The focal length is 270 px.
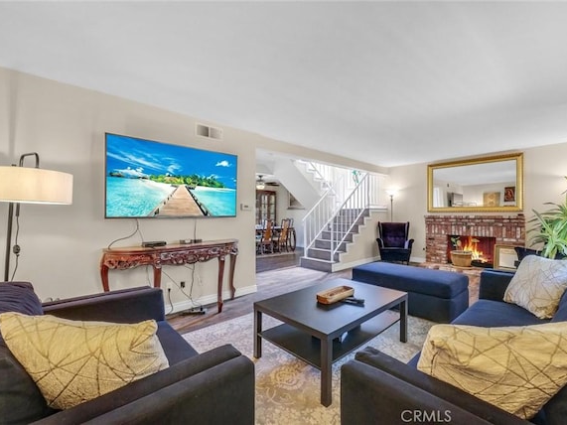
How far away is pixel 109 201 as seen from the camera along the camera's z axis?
272cm

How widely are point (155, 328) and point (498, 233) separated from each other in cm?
606

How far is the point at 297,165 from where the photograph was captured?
698cm

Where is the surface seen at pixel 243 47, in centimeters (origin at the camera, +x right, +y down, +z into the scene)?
(-27, -117, 189)

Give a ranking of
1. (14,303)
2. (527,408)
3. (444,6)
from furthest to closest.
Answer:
(444,6) → (14,303) → (527,408)

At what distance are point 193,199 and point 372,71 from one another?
7.67 ft

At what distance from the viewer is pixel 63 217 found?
254 centimetres

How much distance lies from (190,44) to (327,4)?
0.98m

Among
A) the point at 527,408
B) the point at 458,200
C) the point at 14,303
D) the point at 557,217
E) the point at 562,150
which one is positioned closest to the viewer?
the point at 527,408

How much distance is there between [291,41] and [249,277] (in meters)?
2.98

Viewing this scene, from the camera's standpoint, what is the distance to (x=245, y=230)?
3834 millimetres

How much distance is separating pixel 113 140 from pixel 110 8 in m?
1.40

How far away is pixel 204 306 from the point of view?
331 centimetres

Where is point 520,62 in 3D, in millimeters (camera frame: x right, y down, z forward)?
(1852, -1171, 1979)

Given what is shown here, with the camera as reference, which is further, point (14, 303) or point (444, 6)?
point (444, 6)

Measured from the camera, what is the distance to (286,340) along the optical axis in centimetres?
199

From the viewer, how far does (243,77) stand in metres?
2.32

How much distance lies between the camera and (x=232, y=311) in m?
3.16

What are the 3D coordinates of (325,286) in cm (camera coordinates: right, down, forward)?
(40, 70, 250)

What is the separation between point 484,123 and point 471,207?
2.55 meters

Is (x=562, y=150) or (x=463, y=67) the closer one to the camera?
(x=463, y=67)

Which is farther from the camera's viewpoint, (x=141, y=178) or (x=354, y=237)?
(x=354, y=237)

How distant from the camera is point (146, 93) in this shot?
2.71 m
